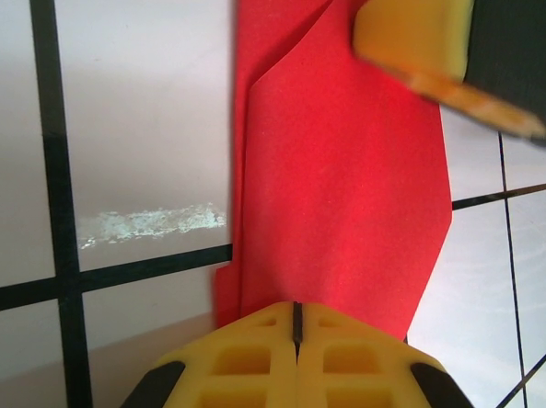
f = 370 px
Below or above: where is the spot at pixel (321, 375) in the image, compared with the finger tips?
below

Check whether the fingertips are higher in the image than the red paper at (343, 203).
no

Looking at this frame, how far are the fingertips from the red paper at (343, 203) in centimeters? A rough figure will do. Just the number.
4

